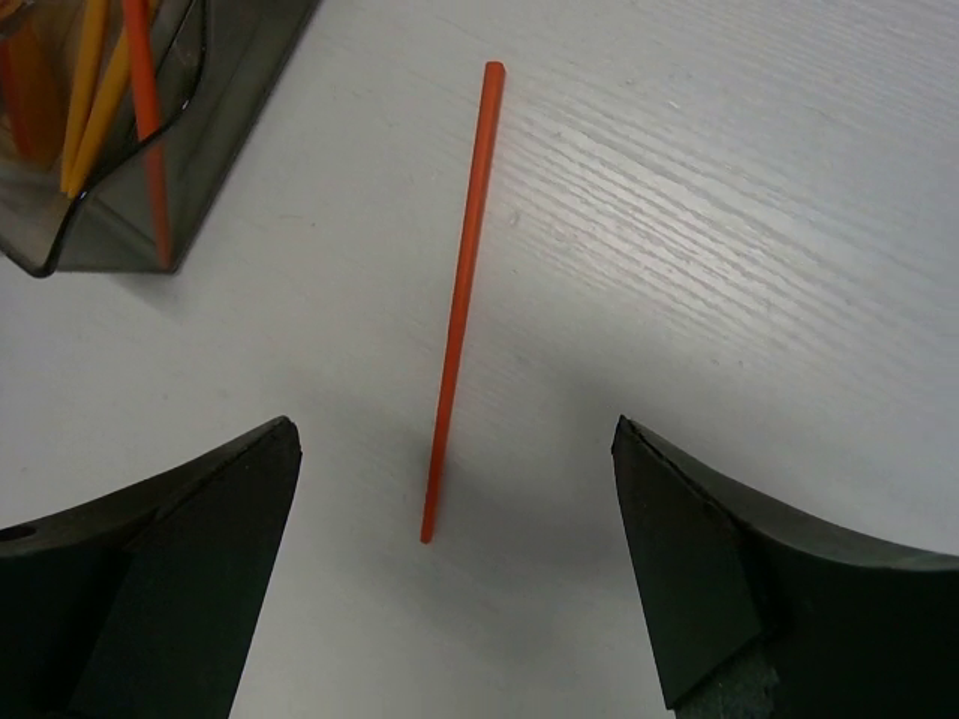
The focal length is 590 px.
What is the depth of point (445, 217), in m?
0.228
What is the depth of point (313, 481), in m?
0.254
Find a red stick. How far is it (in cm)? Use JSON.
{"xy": [495, 78], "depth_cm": 21.6}
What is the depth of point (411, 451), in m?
0.242
